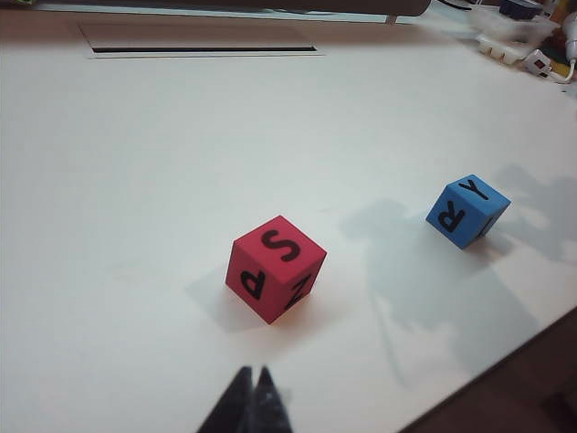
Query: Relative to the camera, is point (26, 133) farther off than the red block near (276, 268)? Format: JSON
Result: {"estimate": true}
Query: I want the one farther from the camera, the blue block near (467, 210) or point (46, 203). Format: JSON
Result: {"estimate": "blue block near (467, 210)"}
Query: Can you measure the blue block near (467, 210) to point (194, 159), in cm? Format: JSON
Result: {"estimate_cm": 29.4}
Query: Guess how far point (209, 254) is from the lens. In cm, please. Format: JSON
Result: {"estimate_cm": 36.3}
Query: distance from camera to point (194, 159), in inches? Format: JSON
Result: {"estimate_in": 18.0}
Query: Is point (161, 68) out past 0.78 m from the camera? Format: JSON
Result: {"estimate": false}
